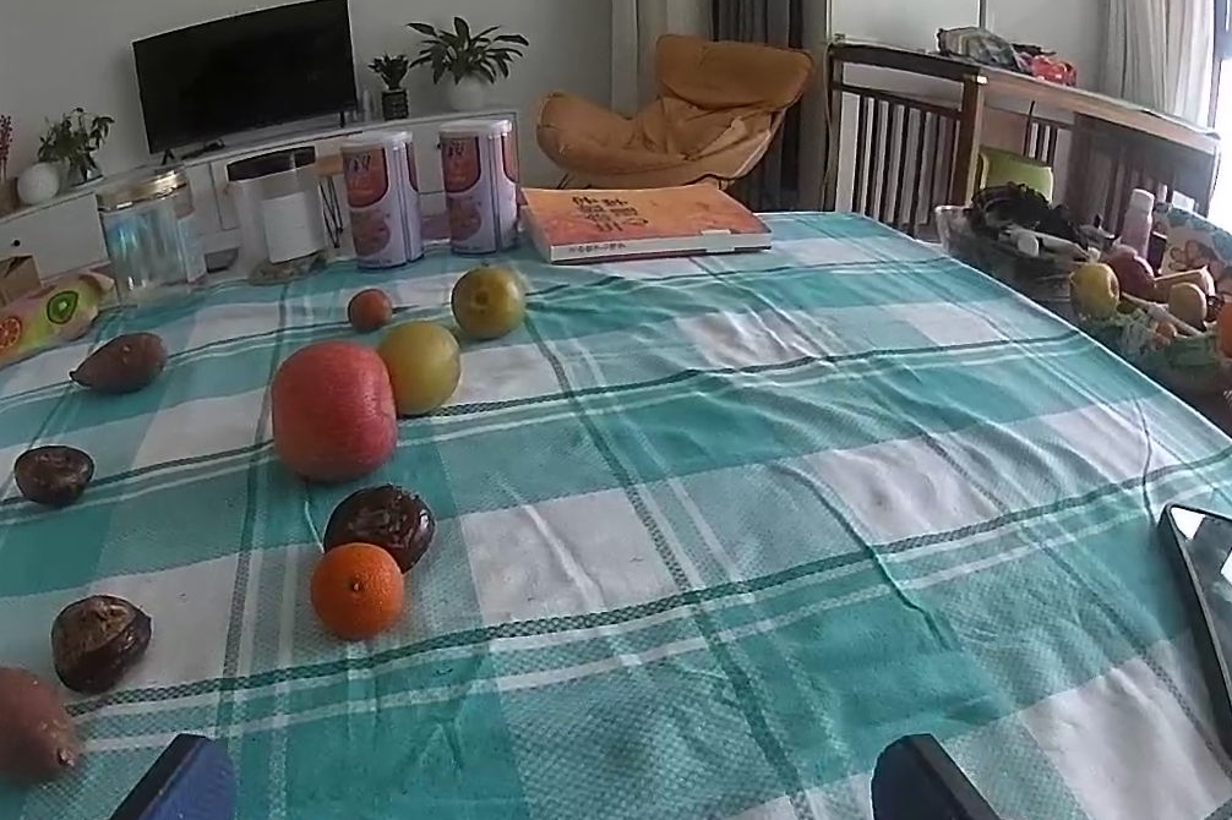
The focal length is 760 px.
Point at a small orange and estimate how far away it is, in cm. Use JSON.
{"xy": [359, 590], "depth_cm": 26.3}
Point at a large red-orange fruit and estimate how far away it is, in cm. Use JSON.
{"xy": [334, 413], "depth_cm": 32.6}
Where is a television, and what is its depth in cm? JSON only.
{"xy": [246, 74], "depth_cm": 236.0}
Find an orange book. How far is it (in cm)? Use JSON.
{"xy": [644, 227], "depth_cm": 62.2}
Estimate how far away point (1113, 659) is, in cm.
23.6
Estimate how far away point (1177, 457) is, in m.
0.35
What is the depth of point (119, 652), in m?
0.25
